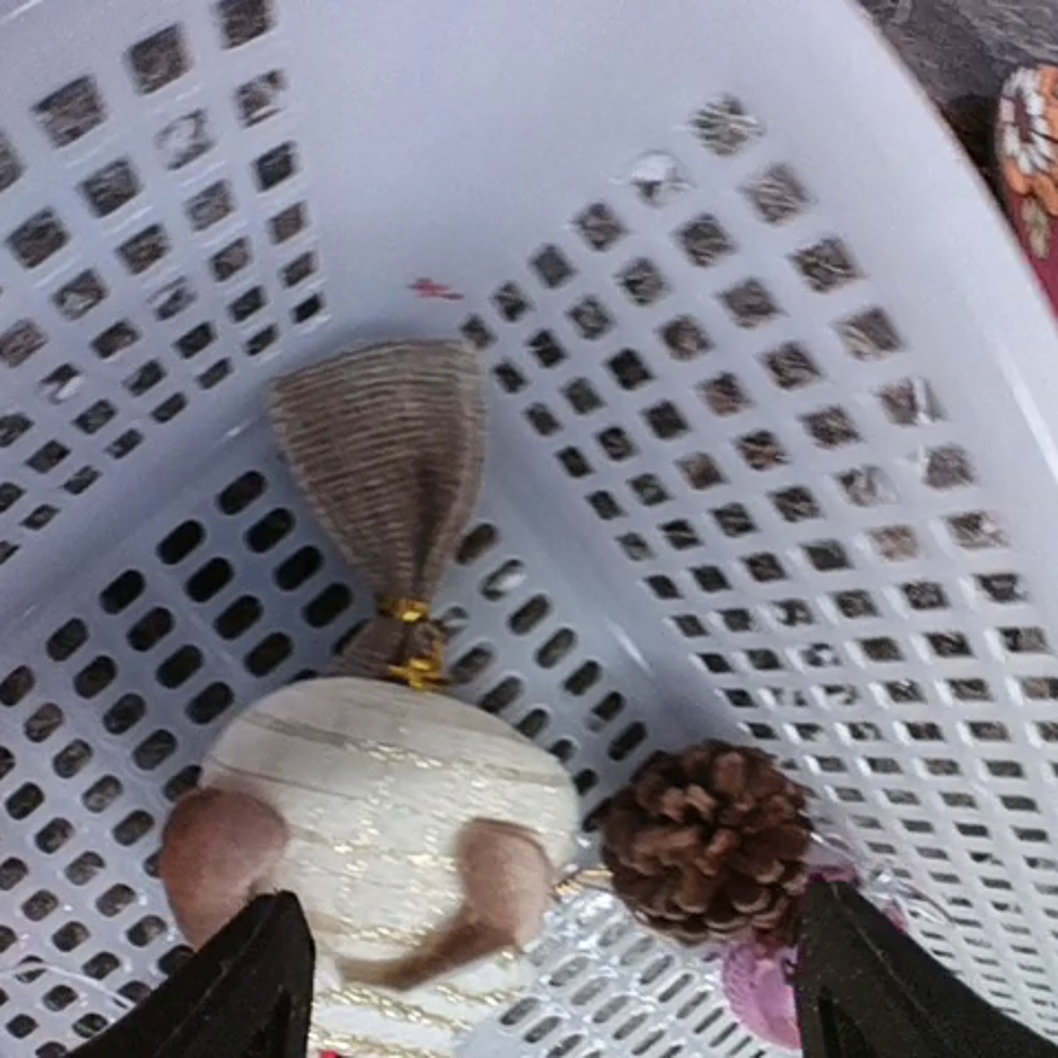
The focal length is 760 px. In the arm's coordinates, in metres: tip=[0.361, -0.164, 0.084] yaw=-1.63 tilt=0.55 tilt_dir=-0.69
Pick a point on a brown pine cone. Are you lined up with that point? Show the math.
Brown pine cone: pixel (710, 827)
Where the gripper would land: (476, 829)
Gap right in the image ~ 0.044 m
Gap up in the image ~ -0.003 m
Image right, in the arm's axes = (cos(yaw), sin(yaw)) = (cos(-1.63), sin(-1.63)) = (-0.059, -0.998)
Image up, in the arm's axes = (-sin(yaw), cos(yaw)) = (0.998, -0.059)
Move = gap right * image right + gap up * image up = 0.044 * (-0.059, -0.998) + (-0.003) * (0.998, -0.059) = (-0.006, -0.044) m
Target = tip + move = (0.361, -0.164) + (-0.006, -0.044) = (0.355, -0.208) m
Distance to move = sqrt((-0.006)**2 + (-0.044)**2) = 0.044 m
Lined up (within 0.02 m)? 0.044 >= 0.02, so no
